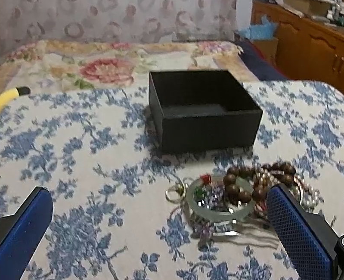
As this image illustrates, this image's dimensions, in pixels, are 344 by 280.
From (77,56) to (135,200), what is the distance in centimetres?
122.9

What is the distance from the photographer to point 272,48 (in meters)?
1.920

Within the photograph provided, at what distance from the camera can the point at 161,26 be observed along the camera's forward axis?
82.87 inches

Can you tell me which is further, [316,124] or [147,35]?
[147,35]

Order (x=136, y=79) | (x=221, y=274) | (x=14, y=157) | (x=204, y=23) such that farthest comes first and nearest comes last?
1. (x=204, y=23)
2. (x=136, y=79)
3. (x=14, y=157)
4. (x=221, y=274)

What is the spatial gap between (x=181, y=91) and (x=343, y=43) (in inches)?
56.86

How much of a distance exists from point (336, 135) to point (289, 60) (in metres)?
1.667

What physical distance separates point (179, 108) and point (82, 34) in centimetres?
191.5

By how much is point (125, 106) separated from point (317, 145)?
0.307 meters

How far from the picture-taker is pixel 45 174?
0.285 meters

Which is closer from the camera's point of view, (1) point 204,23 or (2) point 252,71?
(2) point 252,71

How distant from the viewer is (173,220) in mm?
253

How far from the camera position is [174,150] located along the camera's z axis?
32.6cm

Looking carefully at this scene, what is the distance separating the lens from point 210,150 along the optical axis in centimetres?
34.0

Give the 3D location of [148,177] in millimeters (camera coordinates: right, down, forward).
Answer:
(-26, 43, 297)

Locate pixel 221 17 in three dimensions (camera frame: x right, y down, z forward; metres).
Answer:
(0.450, -1.072, 2.138)

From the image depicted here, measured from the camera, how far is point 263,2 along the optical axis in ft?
6.572

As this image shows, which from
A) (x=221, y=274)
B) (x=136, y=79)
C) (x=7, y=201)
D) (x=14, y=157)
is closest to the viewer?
(x=221, y=274)

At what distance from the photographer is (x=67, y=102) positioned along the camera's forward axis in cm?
41.1

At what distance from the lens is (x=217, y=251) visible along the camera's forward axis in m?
0.228

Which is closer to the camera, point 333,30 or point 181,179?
point 181,179

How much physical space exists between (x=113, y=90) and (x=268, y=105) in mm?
275

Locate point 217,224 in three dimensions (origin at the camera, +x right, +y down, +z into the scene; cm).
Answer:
(4.5, 8.5, 25.2)
